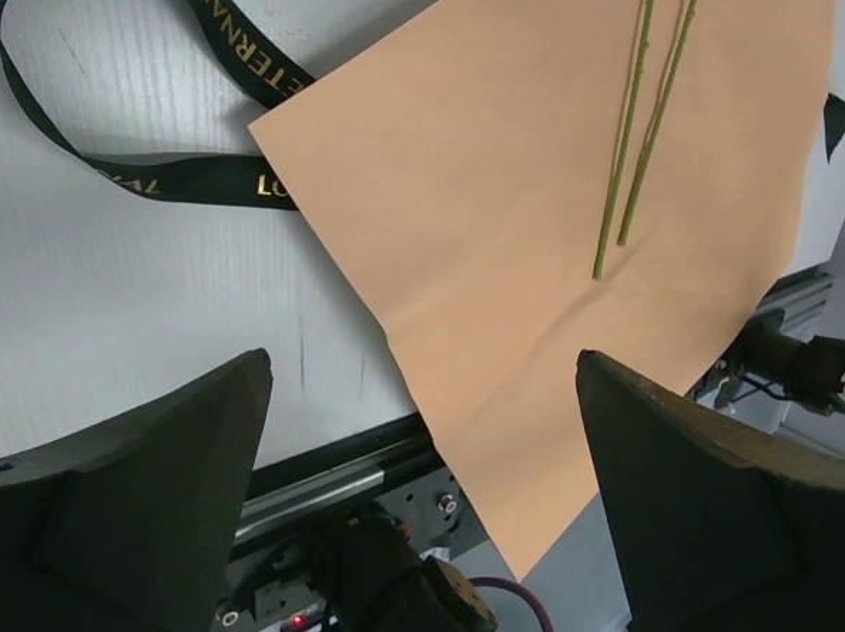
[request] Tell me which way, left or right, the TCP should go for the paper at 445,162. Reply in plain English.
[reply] In the photo, the paper at 445,162 is found to the right of the gripper.
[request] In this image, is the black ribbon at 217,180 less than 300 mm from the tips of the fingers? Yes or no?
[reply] Yes.
